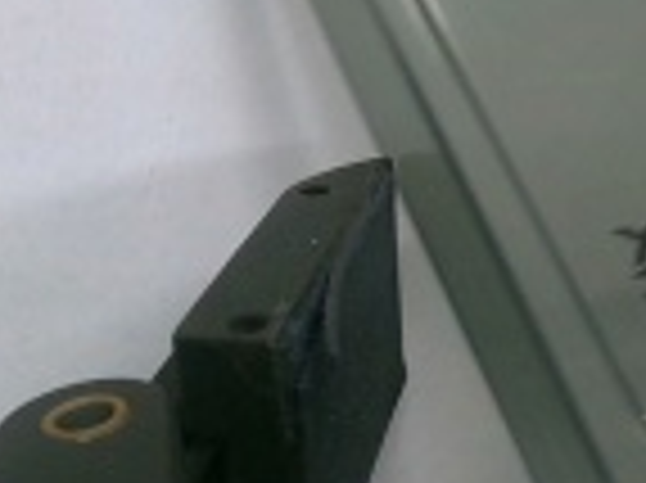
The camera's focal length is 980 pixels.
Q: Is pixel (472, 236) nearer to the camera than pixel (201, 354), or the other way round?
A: pixel (201, 354)
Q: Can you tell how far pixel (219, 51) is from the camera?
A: 4.8 inches
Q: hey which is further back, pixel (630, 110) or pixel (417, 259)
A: pixel (630, 110)
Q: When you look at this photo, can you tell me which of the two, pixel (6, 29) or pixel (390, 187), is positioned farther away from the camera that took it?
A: pixel (6, 29)
